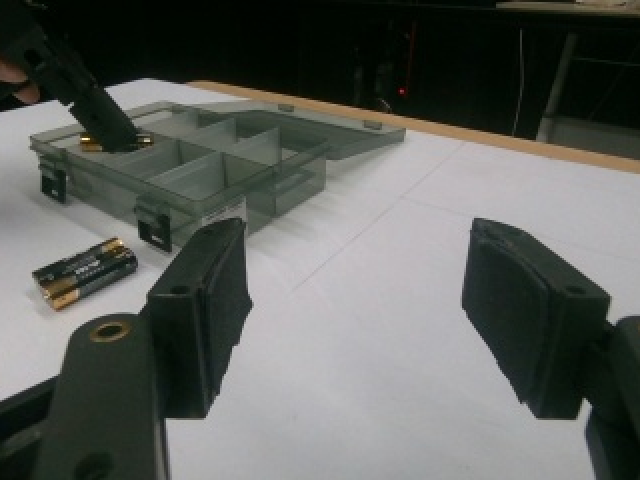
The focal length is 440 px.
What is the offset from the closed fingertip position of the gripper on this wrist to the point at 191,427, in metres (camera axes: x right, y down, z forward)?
(-0.059, 0.066, 0.055)

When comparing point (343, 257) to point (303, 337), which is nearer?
point (303, 337)

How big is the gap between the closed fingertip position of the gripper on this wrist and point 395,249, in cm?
16.6

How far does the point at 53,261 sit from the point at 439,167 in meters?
0.303

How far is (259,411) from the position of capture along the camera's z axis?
174 mm

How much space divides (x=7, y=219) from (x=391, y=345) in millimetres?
281

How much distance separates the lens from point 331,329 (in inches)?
8.42

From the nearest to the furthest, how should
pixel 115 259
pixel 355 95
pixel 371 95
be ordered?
pixel 115 259 → pixel 355 95 → pixel 371 95

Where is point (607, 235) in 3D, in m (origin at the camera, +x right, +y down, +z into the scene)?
(0.193, -0.003, 0.290)

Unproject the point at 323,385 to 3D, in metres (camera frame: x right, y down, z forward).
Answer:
(0.001, 0.062, 0.185)

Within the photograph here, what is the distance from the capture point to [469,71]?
1665 mm

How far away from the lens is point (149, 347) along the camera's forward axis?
0.215 feet

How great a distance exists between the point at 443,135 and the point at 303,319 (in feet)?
1.146

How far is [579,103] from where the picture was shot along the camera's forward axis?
1589 mm

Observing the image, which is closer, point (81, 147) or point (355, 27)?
point (81, 147)

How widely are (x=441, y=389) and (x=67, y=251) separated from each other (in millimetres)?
234

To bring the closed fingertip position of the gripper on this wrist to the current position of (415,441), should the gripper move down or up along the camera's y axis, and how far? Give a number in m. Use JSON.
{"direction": "down", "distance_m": 0.069}

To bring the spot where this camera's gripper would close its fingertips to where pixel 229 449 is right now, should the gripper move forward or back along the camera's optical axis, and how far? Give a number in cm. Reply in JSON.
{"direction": "forward", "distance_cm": 4.7}

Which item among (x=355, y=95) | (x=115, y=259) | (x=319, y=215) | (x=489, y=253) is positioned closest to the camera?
(x=489, y=253)

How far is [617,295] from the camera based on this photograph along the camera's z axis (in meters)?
0.236

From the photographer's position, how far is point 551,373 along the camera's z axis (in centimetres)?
7.7

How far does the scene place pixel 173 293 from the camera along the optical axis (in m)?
0.072

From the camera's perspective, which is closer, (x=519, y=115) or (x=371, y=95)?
(x=519, y=115)

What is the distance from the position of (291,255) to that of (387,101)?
6.283ft

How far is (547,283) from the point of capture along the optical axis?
76 millimetres

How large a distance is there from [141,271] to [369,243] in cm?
13.9

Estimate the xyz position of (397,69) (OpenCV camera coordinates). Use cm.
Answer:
(35.5, -78.7, 199.5)
